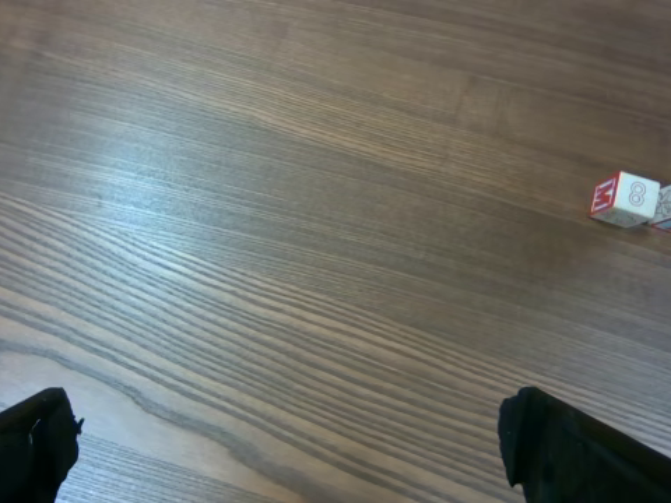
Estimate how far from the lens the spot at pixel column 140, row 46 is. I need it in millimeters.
The spot at pixel column 140, row 46 sits about 382 millimeters away.
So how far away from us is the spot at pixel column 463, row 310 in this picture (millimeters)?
About 357 millimeters from the camera.
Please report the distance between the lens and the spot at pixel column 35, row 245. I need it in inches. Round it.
It's roughly 13 inches from the lens.
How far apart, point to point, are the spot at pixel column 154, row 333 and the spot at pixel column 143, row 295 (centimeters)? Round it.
About 3 centimeters apart.
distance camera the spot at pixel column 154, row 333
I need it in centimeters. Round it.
Depth: 33 centimeters.
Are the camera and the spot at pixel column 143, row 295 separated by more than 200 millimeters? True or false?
True
